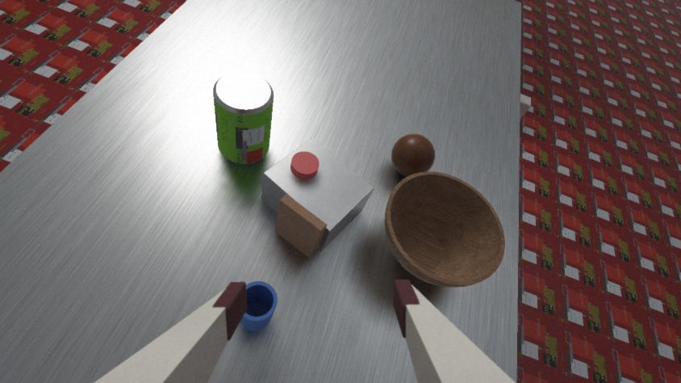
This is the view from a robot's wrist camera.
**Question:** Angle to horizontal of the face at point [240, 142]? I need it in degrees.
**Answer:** 90

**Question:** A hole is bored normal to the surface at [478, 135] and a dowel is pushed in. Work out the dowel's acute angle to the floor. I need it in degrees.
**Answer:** 90

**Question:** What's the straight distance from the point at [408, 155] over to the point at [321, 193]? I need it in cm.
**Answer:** 15.6

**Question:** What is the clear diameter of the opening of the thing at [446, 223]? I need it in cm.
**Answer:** 14.7

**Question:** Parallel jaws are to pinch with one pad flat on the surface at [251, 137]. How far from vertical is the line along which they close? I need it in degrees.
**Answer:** 90

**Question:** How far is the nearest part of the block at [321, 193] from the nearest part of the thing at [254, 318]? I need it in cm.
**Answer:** 9.3

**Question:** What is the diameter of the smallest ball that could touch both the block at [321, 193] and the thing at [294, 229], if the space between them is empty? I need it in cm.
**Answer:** 0.5

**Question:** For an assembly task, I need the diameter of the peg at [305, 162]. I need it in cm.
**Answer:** 3.5

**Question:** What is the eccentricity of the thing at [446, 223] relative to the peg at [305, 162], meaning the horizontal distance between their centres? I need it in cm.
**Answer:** 19.2

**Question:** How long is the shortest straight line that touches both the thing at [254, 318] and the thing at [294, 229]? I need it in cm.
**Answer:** 7.5

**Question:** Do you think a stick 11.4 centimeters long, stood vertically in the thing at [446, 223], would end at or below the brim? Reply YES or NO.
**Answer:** NO

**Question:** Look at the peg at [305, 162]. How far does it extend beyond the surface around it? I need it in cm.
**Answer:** 1.2

